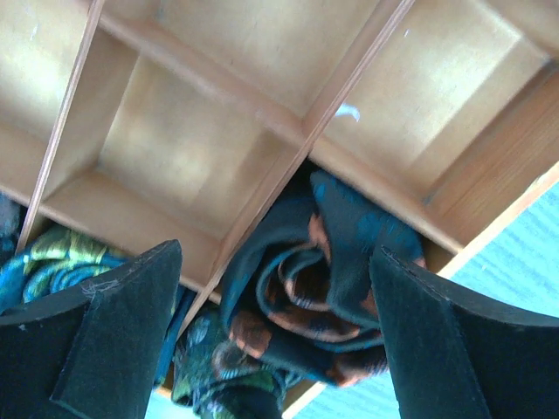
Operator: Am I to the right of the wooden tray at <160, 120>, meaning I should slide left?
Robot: Yes.
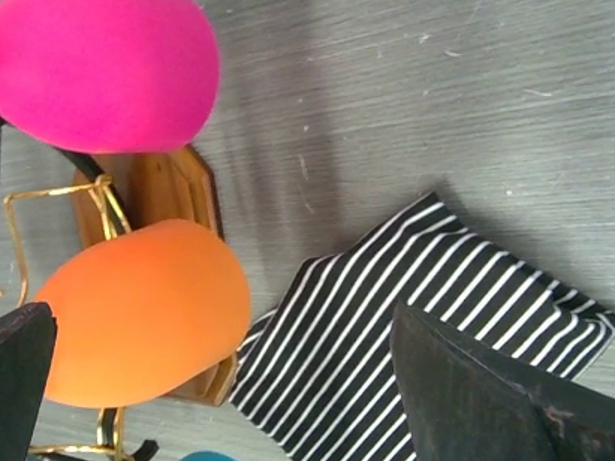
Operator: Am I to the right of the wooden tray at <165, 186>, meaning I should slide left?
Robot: Yes.
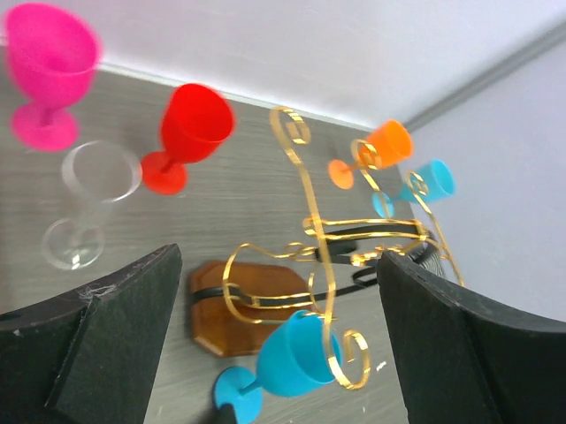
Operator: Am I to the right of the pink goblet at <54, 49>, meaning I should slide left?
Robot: Yes.
